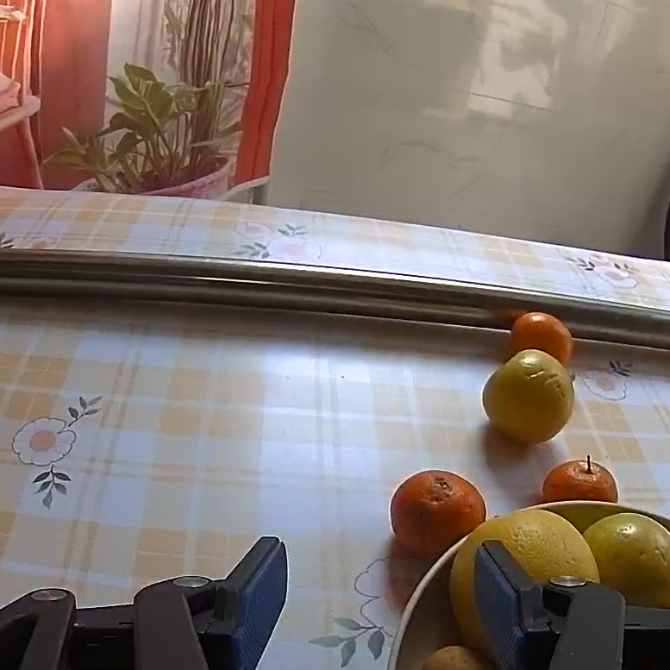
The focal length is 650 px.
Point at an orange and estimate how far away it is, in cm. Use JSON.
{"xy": [434, 508], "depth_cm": 24.9}
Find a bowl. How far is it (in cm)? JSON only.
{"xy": [429, 624], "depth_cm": 21.8}
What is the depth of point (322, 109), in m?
1.314
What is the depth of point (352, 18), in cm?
118.4
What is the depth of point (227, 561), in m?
0.249
